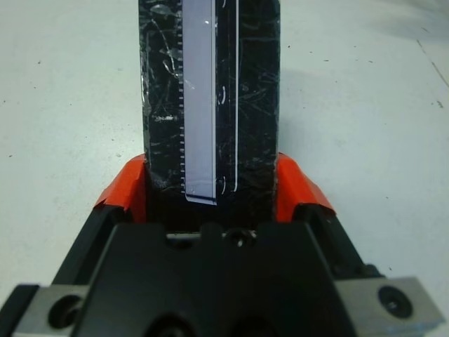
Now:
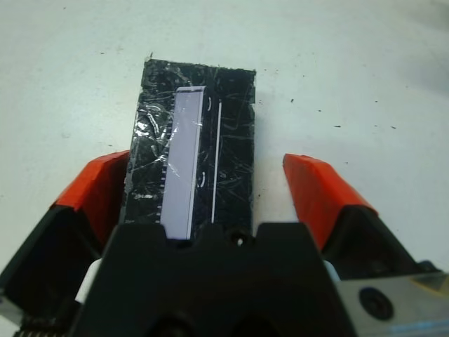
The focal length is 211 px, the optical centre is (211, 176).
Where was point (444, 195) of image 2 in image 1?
[426, 108]
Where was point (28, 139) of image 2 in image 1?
[83, 77]
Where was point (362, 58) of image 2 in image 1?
[339, 23]
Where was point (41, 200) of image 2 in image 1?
[93, 113]
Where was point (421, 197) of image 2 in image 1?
[406, 108]
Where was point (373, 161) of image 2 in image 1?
[359, 84]
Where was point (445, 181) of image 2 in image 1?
[425, 99]
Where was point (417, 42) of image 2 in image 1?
[382, 14]
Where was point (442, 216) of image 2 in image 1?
[428, 122]
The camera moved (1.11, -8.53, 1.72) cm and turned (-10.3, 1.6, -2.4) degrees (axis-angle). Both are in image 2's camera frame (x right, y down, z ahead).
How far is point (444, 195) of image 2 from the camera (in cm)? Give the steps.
Same point in image 1: (426, 108)
Lens distortion: too large to triangulate
Depth ~ 13.3 cm
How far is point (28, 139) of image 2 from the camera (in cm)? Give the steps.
Same point in image 1: (83, 77)
Lens distortion: small
Corrected for the turn = (83, 77) rotated by (10.3, -1.6, 2.4) degrees = (65, 17)
Disparity in y = 17 - 139 = -122 px
Pixels from centre = 17 - 176 = -159 px
Depth = (focal length * move down - pixels from centre * move ahead) / disparity = (211 * (-8.53) - (-159) * 1.72) / (-122) = (-1799.83 - (-273.48)) / (-122) = -1526.35 / (-122) = 12.5 cm
